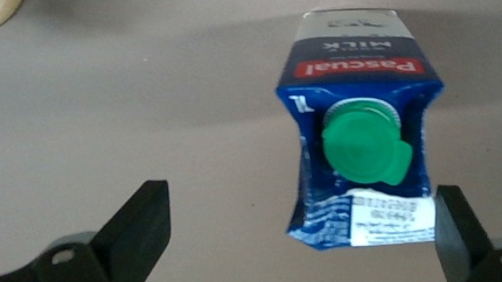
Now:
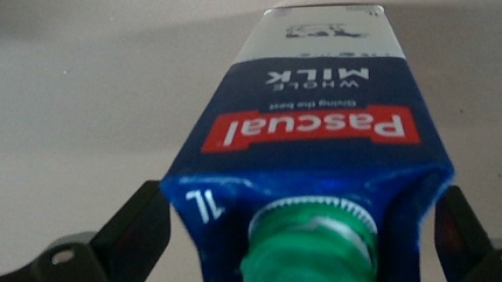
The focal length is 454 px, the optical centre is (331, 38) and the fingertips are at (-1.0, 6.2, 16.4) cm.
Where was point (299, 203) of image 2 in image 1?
[355, 101]
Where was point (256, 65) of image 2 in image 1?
[313, 40]
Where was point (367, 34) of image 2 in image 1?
[386, 25]
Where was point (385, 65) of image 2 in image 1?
[400, 40]
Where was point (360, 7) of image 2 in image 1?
[378, 11]
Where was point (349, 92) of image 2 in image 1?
[379, 52]
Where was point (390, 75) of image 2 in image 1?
[404, 45]
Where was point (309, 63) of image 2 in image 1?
[350, 39]
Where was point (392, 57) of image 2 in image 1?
[405, 37]
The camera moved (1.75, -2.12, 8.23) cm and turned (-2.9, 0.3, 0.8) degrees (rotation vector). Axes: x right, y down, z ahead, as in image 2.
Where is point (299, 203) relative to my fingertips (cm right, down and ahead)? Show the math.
Same point in image 1: (355, 101)
Lens distortion: small
Without the rotation = (355, 101) rotated by (2.9, -0.3, -0.8) degrees = (353, 77)
Disparity in y = 77 - 203 = -126 px
Pixels from centre = 77 - 38 = 39 px
Depth = (focal length * move down - pixels from centre * move ahead) / disparity = (454 * (-2.12) - 39 * 8.23) / (-126) = (-962.48 - 320.97) / (-126) = -1283.45 / (-126) = 10.2 cm
Right of the camera = (x - centre x) * depth / focal length = (299 - 331) * 10.2 / 454 = -0.7 cm
Down from the camera = (y - centre y) * depth / focal length = (203 - 38) * 10.2 / 454 = 3.7 cm
From the fingertips = (right, down, depth) - fingertips = (-0.7, 3.7, 10.2) - (-1.0, 6.2, 16.4) = (0.3, -2.5, -6.2) cm
Between the fingers? no
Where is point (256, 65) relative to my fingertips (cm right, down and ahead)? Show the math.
Same point in image 1: (313, 40)
Lens distortion: small
Without the rotation = (313, 40) rotated by (2.9, -0.3, -0.8) degrees = (310, 17)
Disparity in x = 310 - 256 = 54 px
Pixels from centre = 310 - 331 = -21 px
Depth = (focal length * move right - pixels from centre * move ahead) / disparity = (454 * 1.75 - (-21) * 8.23) / 54 = (794.5 - (-172.83)) / 54 = 967.33 / 54 = 17.9 cm
Right of the camera = (x - centre x) * depth / focal length = (256 - 331) * 17.9 / 454 = -3.0 cm
Down from the camera = (y - centre y) * depth / focal length = (65 - 38) * 17.9 / 454 = 1.1 cm
From the fingertips = (right, down, depth) - fingertips = (-3.0, 1.1, 17.9) - (-1.0, 6.2, 16.4) = (-2.0, -5.1, 1.5) cm
Between the fingers? no
